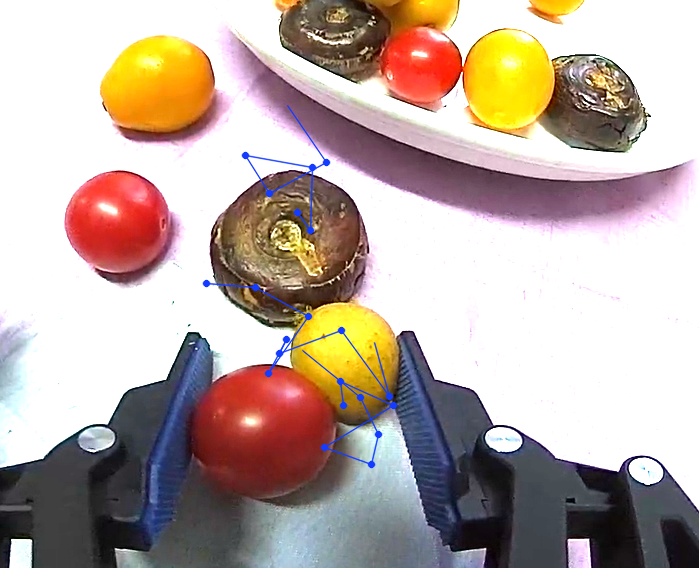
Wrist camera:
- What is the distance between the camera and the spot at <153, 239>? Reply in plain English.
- It's 13.0 centimetres away.
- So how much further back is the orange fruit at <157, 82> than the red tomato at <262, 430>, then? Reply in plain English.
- It's 5.4 centimetres farther away.
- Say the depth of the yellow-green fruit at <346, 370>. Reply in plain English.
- Looks like 10.8 centimetres.
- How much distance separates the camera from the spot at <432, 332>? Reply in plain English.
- Roughly 13.9 centimetres from the viewpoint.
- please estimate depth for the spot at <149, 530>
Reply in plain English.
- It's about 6.8 centimetres away.
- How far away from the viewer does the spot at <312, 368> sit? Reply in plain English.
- The spot at <312, 368> sits about 11.0 centimetres away.
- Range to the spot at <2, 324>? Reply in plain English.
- It's about 12.3 centimetres away.
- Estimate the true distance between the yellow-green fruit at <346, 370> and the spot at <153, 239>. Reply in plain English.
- About 6.5 centimetres.
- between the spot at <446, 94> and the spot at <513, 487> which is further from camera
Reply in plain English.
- It's the spot at <446, 94>.
